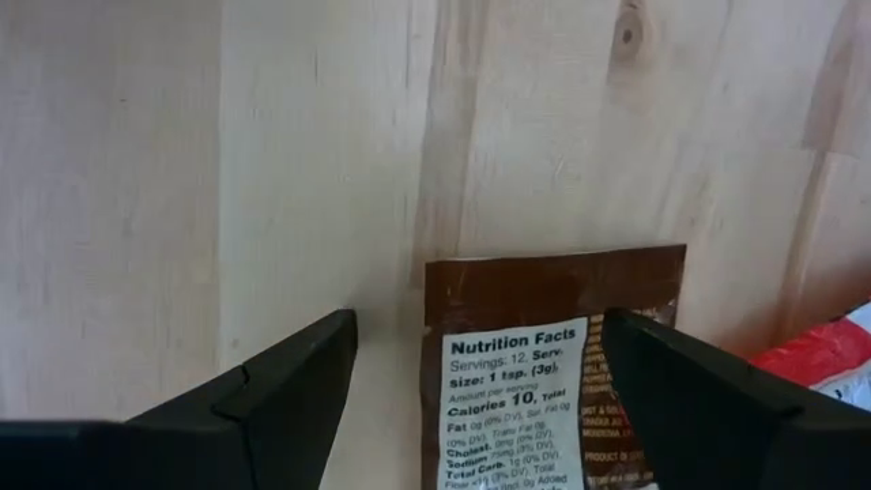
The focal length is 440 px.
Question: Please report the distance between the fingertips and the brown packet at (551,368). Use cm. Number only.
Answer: 2.0

